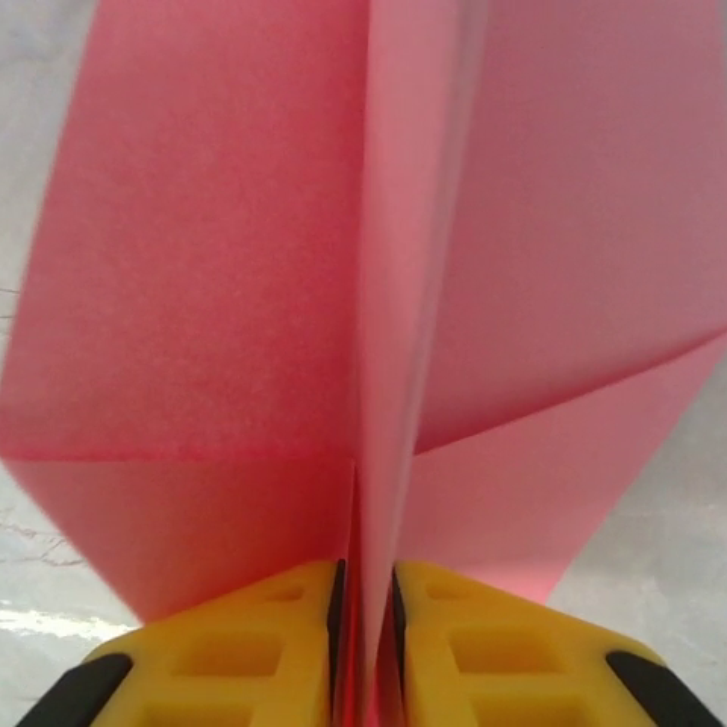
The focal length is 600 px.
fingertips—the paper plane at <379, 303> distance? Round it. 4 centimeters
